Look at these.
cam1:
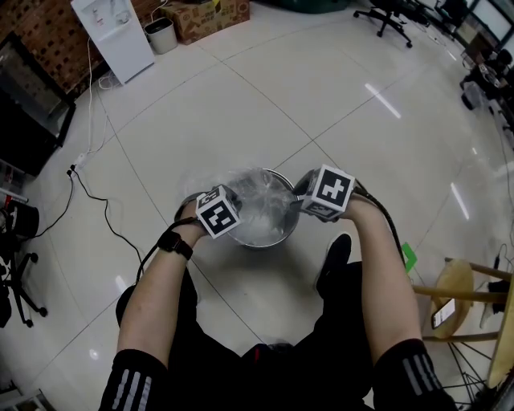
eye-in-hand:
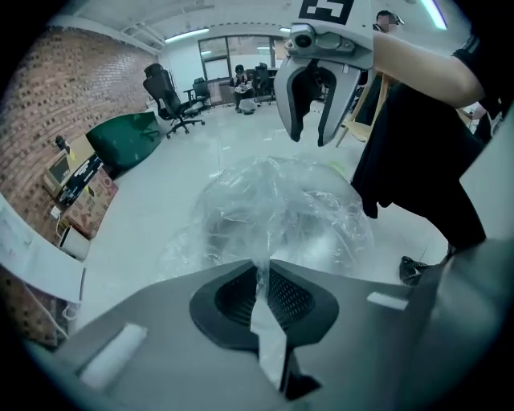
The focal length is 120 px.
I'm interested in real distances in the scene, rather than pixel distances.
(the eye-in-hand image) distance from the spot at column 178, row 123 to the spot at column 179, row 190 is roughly 180 cm
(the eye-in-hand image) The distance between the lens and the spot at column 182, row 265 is 40 cm.
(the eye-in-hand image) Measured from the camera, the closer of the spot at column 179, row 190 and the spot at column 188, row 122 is the spot at column 179, row 190.
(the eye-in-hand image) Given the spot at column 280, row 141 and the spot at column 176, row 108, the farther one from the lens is the spot at column 176, row 108.
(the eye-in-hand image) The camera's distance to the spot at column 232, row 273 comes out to 8 cm.
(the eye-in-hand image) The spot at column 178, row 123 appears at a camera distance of 163 cm.
